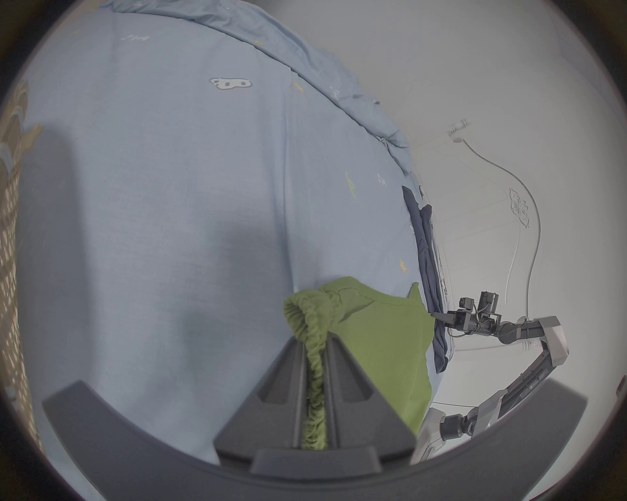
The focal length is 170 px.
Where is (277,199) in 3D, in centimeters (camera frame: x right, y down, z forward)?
(-3.6, -5.0, 15.7)

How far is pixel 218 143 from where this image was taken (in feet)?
0.407

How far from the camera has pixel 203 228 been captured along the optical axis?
103 mm

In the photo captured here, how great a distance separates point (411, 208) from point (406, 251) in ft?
0.798

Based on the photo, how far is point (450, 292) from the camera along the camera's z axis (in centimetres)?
75.7

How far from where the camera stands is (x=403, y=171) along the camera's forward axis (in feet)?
2.426

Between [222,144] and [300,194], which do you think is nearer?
[222,144]

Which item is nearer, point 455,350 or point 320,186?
point 320,186

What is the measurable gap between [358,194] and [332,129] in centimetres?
16.1

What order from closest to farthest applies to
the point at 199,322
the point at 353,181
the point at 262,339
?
the point at 199,322 < the point at 262,339 < the point at 353,181

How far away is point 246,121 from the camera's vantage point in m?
0.152

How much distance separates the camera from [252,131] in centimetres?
15.5

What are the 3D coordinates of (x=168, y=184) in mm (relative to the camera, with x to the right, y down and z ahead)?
(-102, -46, 90)

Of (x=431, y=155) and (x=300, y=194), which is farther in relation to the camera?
(x=431, y=155)

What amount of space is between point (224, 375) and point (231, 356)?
0.014 m

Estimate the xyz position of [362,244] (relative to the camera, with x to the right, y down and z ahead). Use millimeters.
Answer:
(70, -9, 246)

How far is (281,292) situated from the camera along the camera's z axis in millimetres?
134

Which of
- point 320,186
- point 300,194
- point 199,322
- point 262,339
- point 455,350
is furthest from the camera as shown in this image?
point 455,350

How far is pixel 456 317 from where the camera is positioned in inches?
16.27

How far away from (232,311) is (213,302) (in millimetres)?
14

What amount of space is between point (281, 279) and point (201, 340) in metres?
0.074

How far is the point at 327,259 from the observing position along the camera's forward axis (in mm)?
183

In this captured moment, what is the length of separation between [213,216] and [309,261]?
0.095m
